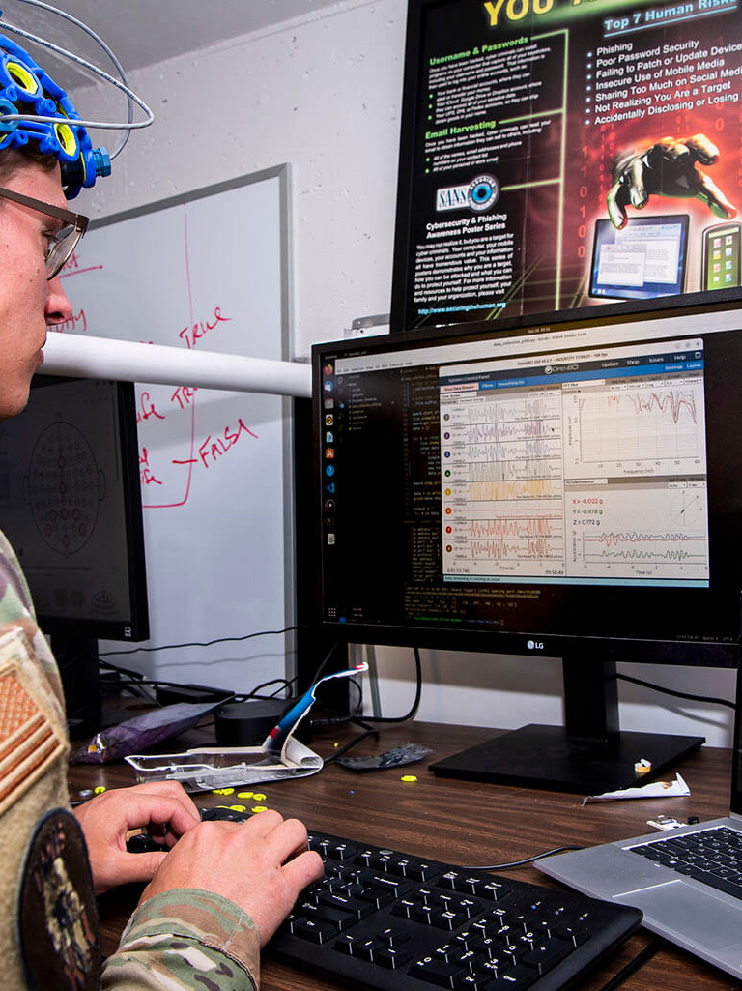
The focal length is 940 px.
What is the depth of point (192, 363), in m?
1.291
